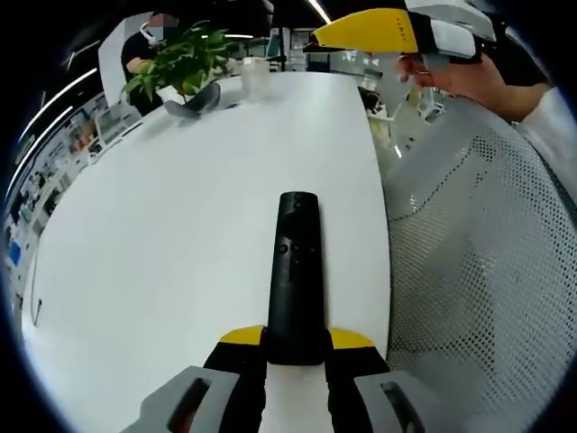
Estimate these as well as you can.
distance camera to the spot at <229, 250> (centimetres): 16.6
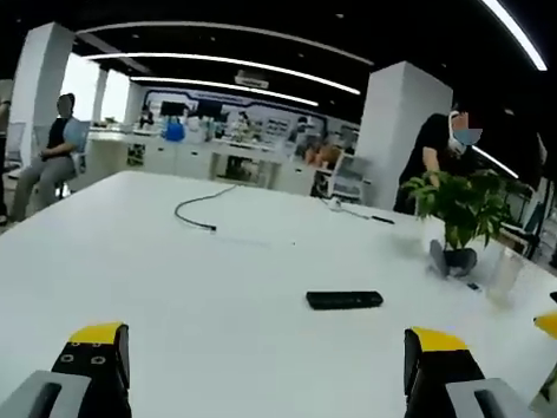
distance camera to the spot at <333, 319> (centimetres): 36.5
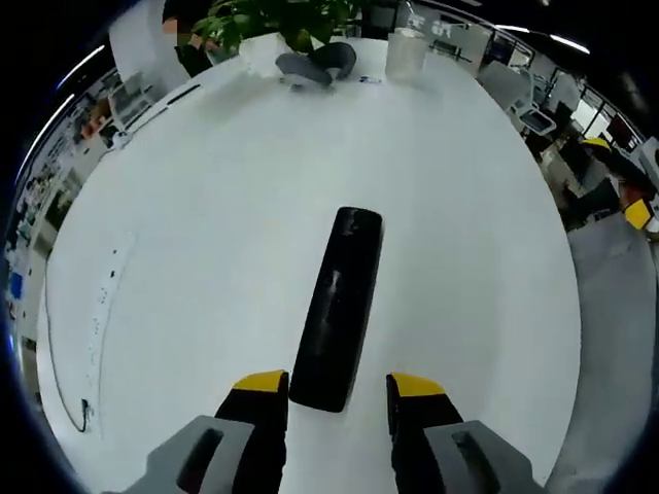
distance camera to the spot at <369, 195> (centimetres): 19.7
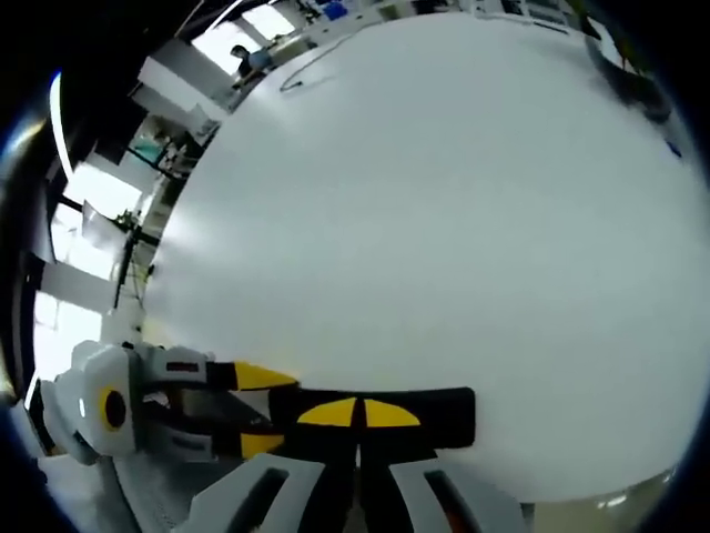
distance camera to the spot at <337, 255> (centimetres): 19.2
